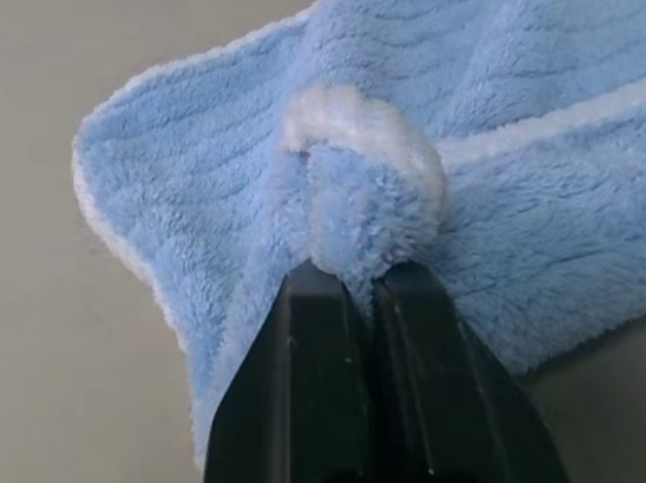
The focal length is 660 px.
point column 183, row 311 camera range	118mm
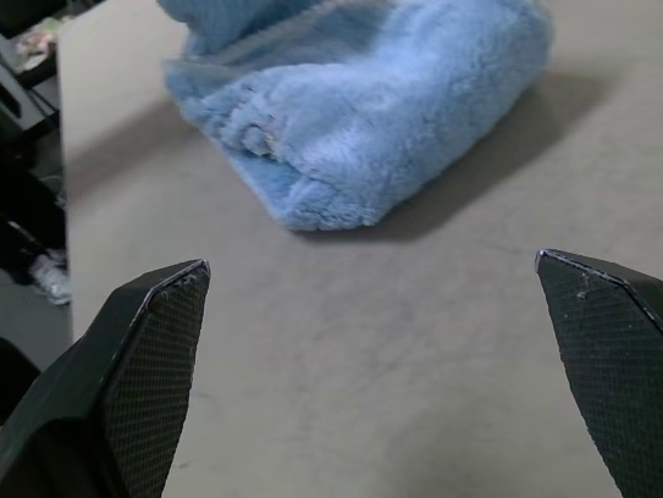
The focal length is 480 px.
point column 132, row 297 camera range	74mm
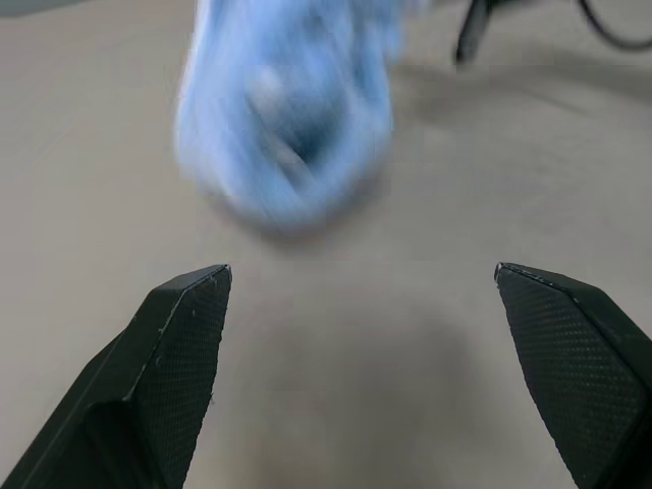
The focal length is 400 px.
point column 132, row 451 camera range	60mm
